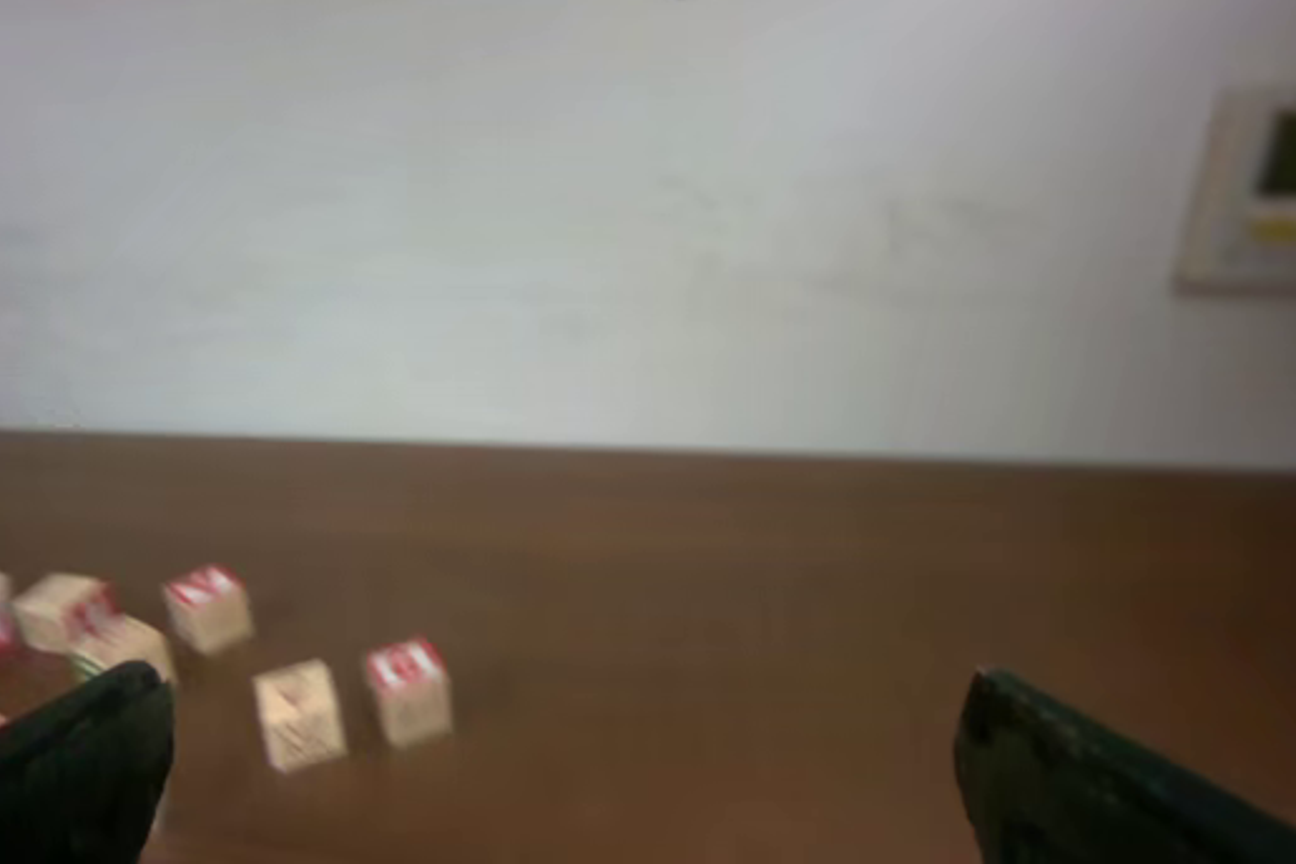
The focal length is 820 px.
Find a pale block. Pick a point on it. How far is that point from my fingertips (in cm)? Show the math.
Where the fingertips would meet: at (559, 709), depth: about 9.5 cm
Pale block: at (297, 702), depth: about 35.2 cm
Ahead = object depth - fingertip depth = 35.2 - 9.5 = 25.7 cm
Right of the fingertips: about -11.4 cm
Down from the fingertips: about 9.2 cm
Straight-line distance = sqrt(ahead^2 + right^2 + down^2) = sqrt(25.7^2 + (-11.4)^2 + 9.2^2) = 29.6 cm
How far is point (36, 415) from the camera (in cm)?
72.7
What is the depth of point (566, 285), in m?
0.606
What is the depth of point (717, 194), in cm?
56.4
